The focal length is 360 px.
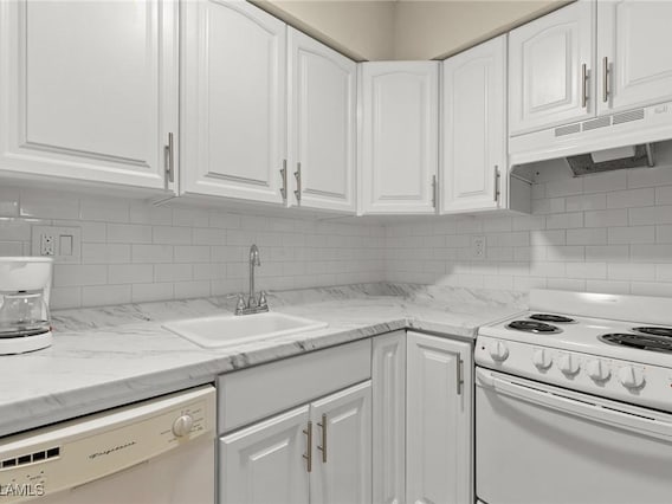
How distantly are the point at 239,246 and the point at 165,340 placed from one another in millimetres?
709

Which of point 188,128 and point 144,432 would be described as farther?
point 188,128

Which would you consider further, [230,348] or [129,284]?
[129,284]

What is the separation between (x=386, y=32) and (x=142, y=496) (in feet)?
7.85

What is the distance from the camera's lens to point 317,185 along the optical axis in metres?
1.71

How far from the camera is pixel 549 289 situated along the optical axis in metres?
1.81

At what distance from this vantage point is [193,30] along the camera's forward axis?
1305 millimetres

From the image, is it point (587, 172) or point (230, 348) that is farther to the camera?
point (587, 172)

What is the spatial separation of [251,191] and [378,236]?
4.00 feet

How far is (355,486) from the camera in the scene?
142 centimetres

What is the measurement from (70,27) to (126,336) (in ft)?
3.15

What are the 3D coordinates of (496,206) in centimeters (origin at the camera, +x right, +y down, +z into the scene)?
(75, -21, 167)

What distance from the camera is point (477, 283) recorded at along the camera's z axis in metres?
2.05

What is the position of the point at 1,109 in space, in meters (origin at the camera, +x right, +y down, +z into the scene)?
(-0.88, -0.38, 0.96)

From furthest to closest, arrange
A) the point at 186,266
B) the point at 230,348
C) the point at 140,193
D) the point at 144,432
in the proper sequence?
the point at 186,266 → the point at 140,193 → the point at 230,348 → the point at 144,432

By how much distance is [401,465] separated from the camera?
1603 mm

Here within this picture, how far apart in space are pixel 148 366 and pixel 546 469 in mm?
1323

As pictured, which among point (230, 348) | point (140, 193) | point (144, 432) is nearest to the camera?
point (144, 432)

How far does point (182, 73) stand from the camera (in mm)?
1282

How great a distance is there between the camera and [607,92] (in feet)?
4.48

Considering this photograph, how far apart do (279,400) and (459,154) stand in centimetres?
142

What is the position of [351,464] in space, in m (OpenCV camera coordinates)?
(0.06, 0.83, 1.41)

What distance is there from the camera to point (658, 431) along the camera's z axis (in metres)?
0.99
